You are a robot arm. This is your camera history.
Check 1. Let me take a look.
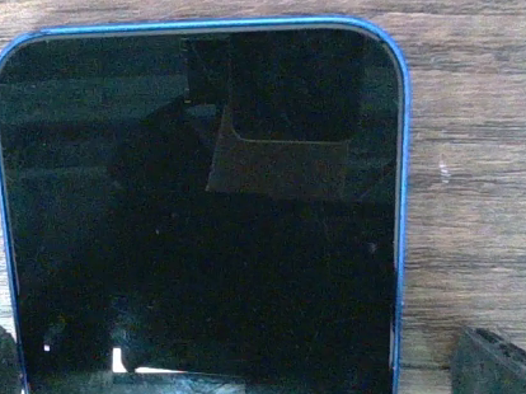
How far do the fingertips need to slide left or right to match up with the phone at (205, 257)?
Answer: 0.6 centimeters to the left, more or less.
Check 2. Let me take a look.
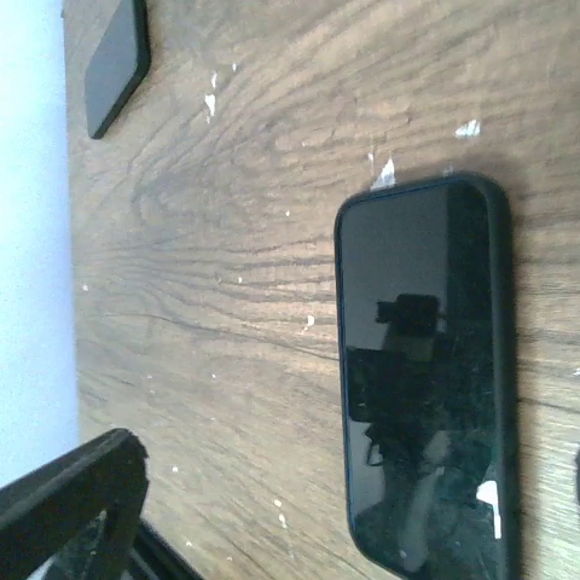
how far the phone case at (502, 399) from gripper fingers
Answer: Roughly 7.1 centimeters.
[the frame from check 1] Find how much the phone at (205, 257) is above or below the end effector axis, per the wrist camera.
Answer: Move 2.2 centimeters up.
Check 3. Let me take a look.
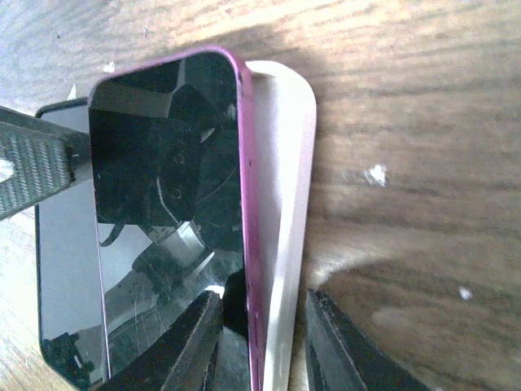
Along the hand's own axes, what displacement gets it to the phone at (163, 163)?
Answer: 3.3 centimeters to the left, 3.7 centimeters up and 2.7 centimeters forward in the hand's frame.
